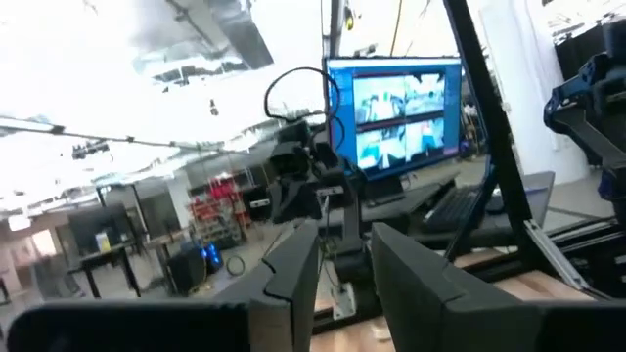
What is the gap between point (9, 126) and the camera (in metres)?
3.527

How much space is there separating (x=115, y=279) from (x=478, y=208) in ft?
13.947

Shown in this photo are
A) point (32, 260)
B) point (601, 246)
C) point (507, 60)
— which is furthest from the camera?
point (507, 60)

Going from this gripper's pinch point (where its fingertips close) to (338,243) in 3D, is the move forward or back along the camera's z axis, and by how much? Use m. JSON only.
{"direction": "forward", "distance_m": 0.608}

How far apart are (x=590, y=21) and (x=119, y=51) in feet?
18.531

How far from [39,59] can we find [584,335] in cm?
435.3

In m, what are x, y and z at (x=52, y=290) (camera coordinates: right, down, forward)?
(-3.138, 1.336, 3.734)

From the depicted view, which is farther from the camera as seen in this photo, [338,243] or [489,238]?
[489,238]

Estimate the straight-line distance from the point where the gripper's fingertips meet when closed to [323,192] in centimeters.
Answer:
39.0

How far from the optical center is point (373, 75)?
3.640ft

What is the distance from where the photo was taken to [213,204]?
4.804 metres

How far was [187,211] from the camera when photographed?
4.692 m

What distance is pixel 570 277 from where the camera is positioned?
2.251ft

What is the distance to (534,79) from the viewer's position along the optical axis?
4098 millimetres

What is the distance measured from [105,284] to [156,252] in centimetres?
63.2

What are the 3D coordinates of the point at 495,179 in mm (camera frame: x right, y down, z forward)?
(427, 1, 750)

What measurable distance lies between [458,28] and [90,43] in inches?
149.25

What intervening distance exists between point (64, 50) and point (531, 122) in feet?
18.211

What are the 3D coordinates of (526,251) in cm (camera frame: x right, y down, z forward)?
(51.2, 17.7, 76.3)

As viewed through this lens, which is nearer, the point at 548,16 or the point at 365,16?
the point at 365,16

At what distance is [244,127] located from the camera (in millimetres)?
4690

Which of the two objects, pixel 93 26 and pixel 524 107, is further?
pixel 524 107

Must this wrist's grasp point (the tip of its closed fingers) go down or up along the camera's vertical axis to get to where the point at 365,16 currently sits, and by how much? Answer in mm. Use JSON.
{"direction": "up", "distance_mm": 1898}

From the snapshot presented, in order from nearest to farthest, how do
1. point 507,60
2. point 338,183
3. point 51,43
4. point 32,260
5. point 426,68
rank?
point 338,183 < point 426,68 < point 51,43 < point 32,260 < point 507,60

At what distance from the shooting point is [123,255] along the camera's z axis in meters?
3.805

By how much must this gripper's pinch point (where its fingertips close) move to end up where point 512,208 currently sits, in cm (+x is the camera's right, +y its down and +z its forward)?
(46.5, 5.4, 65.2)

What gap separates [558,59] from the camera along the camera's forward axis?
13.764ft
